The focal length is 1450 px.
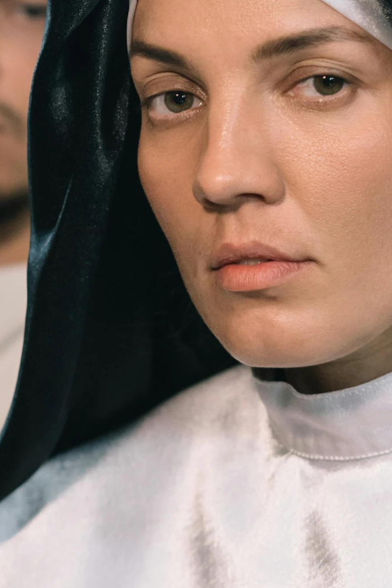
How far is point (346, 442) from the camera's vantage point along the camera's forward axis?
5.02ft

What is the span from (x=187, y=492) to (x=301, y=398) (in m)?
0.19

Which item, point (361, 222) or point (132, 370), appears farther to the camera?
point (132, 370)

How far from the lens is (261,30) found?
4.37ft

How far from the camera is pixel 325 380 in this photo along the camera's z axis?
5.15ft

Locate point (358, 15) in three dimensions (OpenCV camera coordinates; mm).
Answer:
(150, -257, 1333)

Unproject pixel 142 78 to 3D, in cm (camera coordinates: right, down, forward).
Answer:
(-5, -22, 145)

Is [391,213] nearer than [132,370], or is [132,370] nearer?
[391,213]

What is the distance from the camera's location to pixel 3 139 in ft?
7.98

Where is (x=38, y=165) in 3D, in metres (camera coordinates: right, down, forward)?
(-0.17, -0.14, 1.54)

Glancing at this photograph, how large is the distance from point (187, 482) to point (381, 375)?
27cm

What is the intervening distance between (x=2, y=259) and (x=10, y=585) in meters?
1.00

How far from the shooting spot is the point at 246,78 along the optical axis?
4.43 feet

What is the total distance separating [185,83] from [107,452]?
506 mm

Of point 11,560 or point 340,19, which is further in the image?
point 11,560

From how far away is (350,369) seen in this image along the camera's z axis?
5.04ft

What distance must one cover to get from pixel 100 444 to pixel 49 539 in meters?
0.13

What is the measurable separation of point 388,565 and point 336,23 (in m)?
0.53

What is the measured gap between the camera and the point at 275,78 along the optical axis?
1356mm

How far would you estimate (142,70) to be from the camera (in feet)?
4.73

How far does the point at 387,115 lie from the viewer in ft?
4.44
